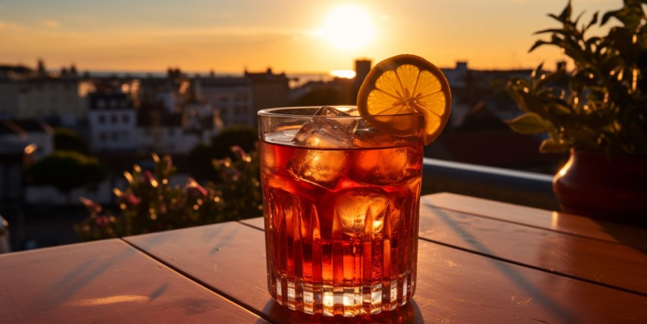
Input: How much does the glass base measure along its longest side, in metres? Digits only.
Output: 0.067
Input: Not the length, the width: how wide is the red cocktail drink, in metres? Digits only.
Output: 0.076
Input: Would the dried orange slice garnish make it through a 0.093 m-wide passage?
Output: yep
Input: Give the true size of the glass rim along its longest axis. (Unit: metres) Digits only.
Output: 0.083
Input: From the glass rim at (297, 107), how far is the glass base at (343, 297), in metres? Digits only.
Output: 0.103
